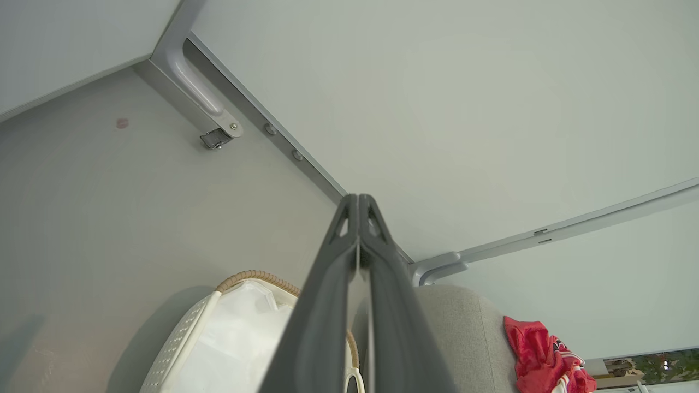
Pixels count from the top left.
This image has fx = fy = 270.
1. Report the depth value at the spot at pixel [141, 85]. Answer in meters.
I'd say 0.514 m.
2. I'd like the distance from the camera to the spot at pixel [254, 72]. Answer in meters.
0.598 m, roughly.
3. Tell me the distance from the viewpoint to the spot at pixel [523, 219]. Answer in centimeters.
Somewhere near 74.2 cm.
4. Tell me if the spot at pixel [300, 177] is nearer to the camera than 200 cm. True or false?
true
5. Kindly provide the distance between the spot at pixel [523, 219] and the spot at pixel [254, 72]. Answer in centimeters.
About 80.5 cm apart.
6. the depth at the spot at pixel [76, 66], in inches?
About 13.0 in from the camera.
